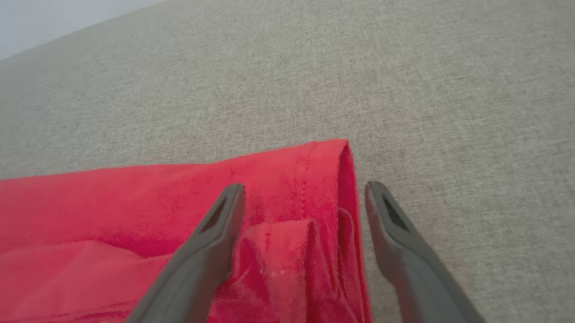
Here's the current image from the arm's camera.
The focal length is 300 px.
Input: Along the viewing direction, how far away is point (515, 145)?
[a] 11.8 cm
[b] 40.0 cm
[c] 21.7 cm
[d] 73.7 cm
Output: a
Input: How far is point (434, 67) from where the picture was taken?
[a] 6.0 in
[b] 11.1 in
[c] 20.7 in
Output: a
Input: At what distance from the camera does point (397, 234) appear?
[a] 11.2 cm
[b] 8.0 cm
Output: b
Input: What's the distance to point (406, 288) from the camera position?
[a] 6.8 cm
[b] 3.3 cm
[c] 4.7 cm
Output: a
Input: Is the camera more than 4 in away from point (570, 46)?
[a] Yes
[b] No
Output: a
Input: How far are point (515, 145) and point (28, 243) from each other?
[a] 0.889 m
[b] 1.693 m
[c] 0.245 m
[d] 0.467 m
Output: c
